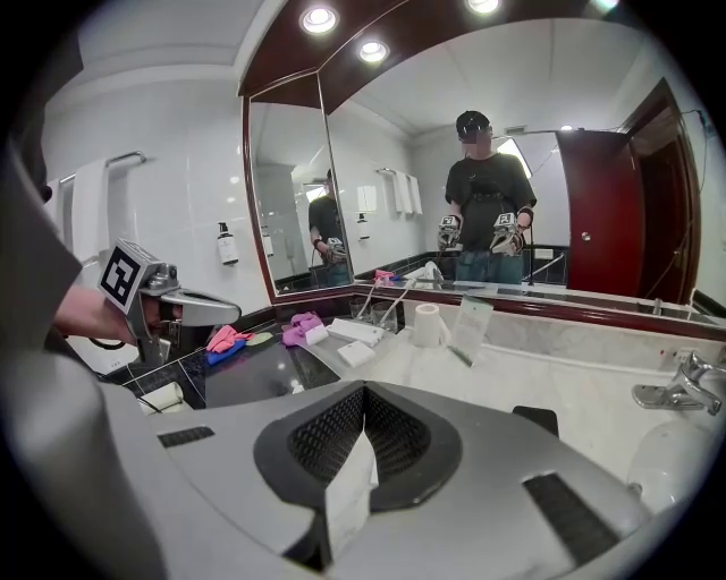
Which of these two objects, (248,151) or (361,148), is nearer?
(248,151)

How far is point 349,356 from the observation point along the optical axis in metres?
0.373

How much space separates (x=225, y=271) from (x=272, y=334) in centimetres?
32.8

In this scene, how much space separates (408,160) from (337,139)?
0.921 meters

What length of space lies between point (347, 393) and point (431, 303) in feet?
1.385

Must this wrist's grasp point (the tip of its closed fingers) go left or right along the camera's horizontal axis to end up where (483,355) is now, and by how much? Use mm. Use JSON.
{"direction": "right", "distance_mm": 296}

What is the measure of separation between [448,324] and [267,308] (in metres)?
0.733

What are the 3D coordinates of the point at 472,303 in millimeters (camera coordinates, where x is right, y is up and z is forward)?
(244, -22, 353)

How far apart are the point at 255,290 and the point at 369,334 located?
21.95 inches

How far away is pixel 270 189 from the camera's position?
64.1cm

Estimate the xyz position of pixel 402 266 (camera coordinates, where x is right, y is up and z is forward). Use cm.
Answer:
(33.0, 23.9, 150.1)

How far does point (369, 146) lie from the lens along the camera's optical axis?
1.096 meters

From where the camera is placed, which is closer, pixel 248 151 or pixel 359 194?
pixel 248 151

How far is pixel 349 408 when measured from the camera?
3.41 inches

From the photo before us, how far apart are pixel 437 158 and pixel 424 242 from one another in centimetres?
90.5

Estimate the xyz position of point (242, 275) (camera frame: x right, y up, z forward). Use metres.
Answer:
(-0.519, 0.074, 0.629)

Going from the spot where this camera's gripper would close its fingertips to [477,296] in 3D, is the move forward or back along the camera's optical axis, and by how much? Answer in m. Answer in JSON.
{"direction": "forward", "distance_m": 0.264}

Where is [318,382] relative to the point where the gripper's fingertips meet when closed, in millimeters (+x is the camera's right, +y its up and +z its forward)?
(-106, -161, 269)

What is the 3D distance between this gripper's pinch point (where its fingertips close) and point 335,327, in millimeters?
425

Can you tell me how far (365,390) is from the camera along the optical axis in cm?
9.6

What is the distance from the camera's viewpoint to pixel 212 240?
1.714ft

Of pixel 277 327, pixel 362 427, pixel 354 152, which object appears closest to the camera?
pixel 362 427

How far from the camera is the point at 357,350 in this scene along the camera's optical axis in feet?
1.285

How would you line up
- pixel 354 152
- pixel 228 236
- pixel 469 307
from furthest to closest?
1. pixel 354 152
2. pixel 228 236
3. pixel 469 307

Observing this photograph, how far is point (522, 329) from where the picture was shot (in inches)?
12.19

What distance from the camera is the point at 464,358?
35.1 centimetres
